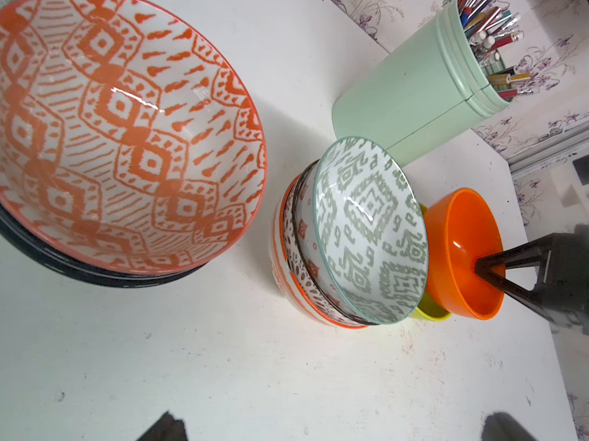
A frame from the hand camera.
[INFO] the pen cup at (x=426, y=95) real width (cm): 9.5
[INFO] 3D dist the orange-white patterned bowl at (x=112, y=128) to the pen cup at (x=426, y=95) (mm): 247
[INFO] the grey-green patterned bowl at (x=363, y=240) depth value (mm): 289
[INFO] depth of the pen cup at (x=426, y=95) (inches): 12.6
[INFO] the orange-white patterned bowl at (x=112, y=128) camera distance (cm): 18.6
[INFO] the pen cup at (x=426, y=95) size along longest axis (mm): 153
